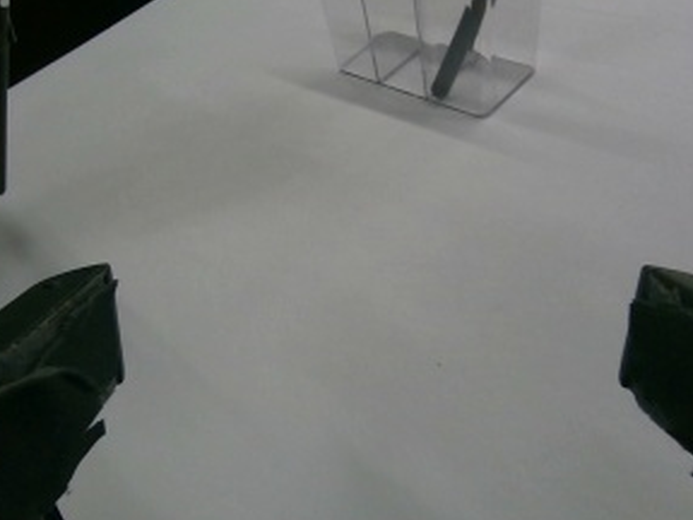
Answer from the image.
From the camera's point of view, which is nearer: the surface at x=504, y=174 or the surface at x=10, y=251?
surface at x=504, y=174
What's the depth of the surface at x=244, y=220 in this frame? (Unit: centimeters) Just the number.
30.7
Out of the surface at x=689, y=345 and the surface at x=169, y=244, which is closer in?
surface at x=689, y=345
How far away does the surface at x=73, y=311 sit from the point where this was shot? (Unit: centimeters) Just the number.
7.5
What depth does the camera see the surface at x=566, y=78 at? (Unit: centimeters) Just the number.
32.4
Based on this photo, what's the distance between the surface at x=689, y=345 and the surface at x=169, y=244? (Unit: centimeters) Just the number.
28.0
